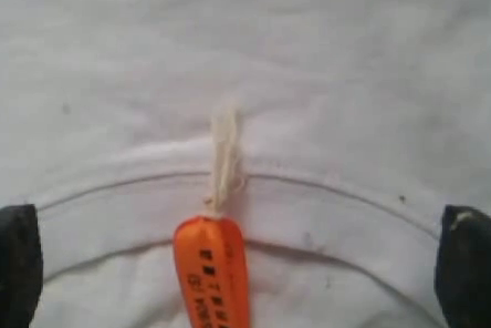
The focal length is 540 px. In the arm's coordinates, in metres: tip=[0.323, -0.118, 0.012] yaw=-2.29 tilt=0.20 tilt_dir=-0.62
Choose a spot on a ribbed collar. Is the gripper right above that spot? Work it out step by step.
Ribbed collar: at (327, 229)
Where the gripper would land: (245, 203)
Gap right in the picture ≈ 0.022 m
Gap up in the picture ≈ -0.007 m
Picture right, in the arm's axes = (cos(yaw), sin(yaw)) = (cos(-2.29), sin(-2.29)) = (-0.659, -0.752)
Picture up, in the arm's axes = (-sin(yaw), cos(yaw)) = (0.752, -0.659)
Move = gap right * picture right + gap up * picture up = 0.022 * (-0.659, -0.752) + (-0.007) * (0.752, -0.659) = (-0.020, -0.012) m
Target = tip + move = (0.323, -0.118) + (-0.020, -0.012) = (0.303, -0.130) m
Length of the move = sqrt((-0.020)^2 + (-0.012)^2) = 0.023 m
Lined up (within 0.02 m)? 0.023 >= 0.02, so no
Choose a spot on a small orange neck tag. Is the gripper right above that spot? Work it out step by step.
Small orange neck tag: at (213, 291)
Where the gripper would land: (245, 203)
Gap right in the picture ≈ -0.007 m
Gap up in the picture ≈ -0.016 m
Picture right, in the arm's axes = (cos(yaw), sin(yaw)) = (cos(-2.29), sin(-2.29)) = (-0.659, -0.752)
Picture up, in the arm's axes = (-sin(yaw), cos(yaw)) = (0.752, -0.659)
Move = gap right * picture right + gap up * picture up = -0.007 * (-0.659, -0.752) + (-0.016) * (0.752, -0.659) = (-0.007, 0.016) m
Target = tip + move = (0.323, -0.118) + (-0.007, 0.016) = (0.316, -0.102) m
Length of the move = sqrt((-0.007)^2 + 0.016^2) = 0.017 m
Lined up (within 0.02 m)? 0.017 < 0.02, so yes
